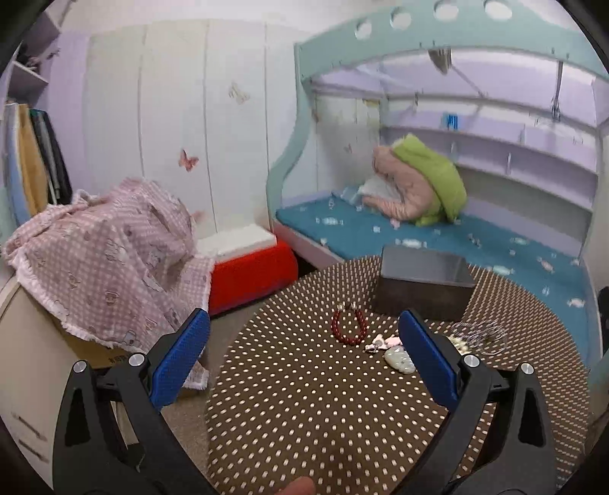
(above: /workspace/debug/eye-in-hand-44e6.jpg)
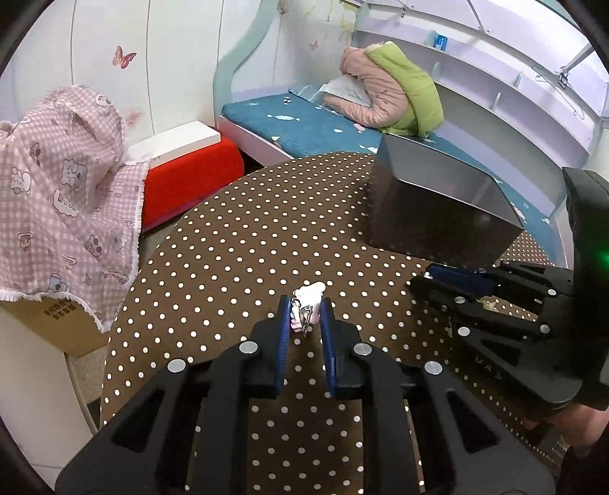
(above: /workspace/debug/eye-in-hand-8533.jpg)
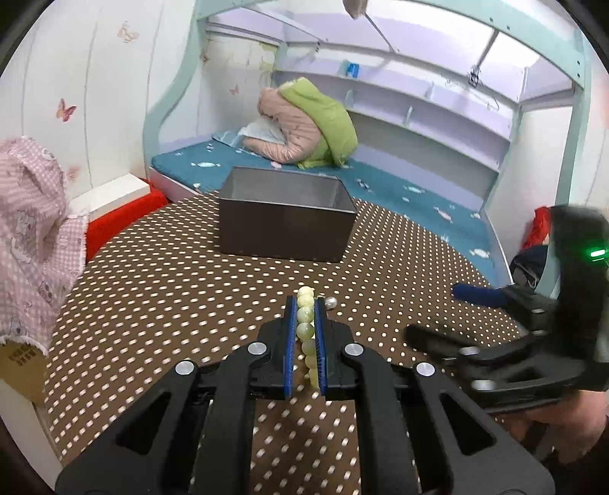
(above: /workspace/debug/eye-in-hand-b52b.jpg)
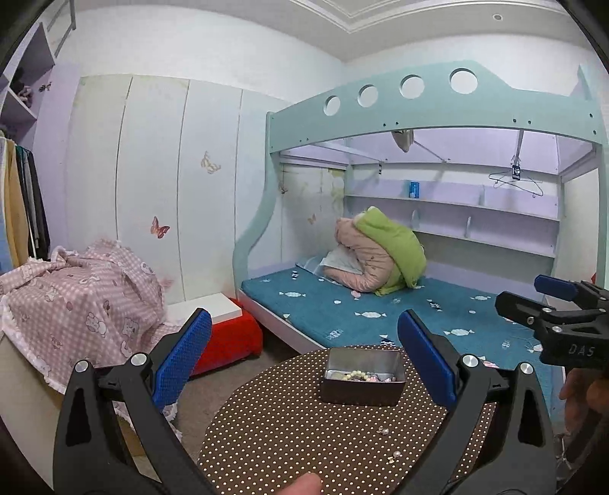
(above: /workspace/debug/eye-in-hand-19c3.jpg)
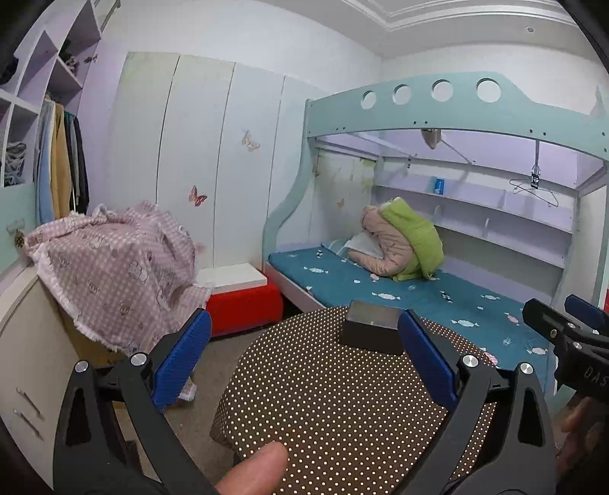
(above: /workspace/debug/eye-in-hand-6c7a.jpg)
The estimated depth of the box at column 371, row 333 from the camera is 441 mm.
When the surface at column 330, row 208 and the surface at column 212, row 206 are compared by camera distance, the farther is the surface at column 330, row 208.
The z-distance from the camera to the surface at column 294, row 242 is 1895 mm.
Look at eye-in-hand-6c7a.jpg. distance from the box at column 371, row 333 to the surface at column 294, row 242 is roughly 1486 mm
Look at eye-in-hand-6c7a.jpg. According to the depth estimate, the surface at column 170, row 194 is 1259 mm from the camera.
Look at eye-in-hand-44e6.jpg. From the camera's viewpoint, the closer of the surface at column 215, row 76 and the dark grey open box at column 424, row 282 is the dark grey open box at column 424, row 282.
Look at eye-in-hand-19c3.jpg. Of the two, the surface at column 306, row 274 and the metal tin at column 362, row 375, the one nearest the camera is the metal tin at column 362, row 375.
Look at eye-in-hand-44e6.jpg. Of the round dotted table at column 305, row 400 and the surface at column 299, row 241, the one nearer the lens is the round dotted table at column 305, row 400.
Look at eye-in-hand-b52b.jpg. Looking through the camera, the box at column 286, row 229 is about 235 mm away.
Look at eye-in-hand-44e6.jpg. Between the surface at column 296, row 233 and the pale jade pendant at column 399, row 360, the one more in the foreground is the pale jade pendant at column 399, row 360.
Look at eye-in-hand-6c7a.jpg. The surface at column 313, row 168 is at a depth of 1798 mm.
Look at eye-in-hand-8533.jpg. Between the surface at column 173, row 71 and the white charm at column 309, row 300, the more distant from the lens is the surface at column 173, row 71.
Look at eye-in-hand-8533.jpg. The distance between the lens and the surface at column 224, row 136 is 1046 mm.
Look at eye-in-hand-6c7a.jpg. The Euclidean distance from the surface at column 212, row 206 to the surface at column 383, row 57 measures 2447 mm.
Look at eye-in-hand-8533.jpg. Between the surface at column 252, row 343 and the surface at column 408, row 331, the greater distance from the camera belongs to the surface at column 408, row 331.
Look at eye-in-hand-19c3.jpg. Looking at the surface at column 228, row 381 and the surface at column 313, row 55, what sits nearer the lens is the surface at column 228, row 381.
